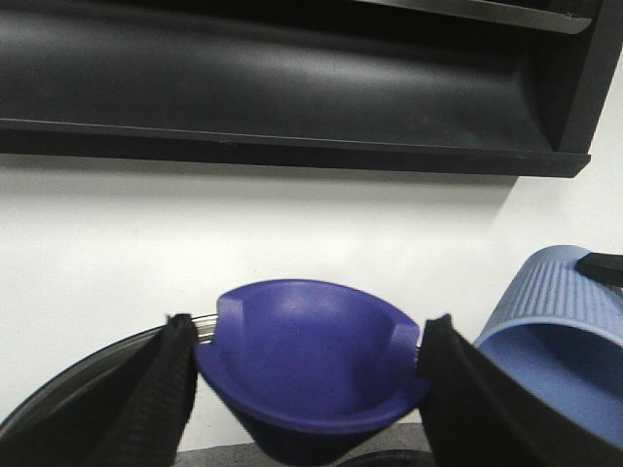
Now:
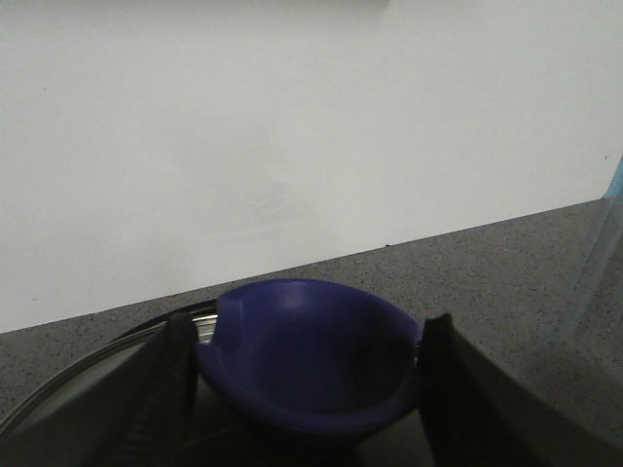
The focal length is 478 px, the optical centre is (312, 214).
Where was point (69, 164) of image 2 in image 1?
hidden
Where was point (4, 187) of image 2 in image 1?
hidden
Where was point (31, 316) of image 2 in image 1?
[201, 440]
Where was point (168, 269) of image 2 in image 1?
hidden
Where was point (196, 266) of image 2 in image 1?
hidden
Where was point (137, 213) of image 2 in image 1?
hidden
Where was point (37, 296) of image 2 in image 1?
[210, 424]
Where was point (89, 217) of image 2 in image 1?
hidden
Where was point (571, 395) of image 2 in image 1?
out of view
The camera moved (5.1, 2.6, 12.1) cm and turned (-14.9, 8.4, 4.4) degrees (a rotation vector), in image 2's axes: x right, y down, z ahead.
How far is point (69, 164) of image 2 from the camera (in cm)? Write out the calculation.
Same point in image 1: hidden, so can't triangulate
Estimated depth ≈ 33.0 cm
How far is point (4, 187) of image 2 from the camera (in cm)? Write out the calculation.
Same point in image 1: hidden, so can't triangulate
Estimated depth ≈ 31.9 cm
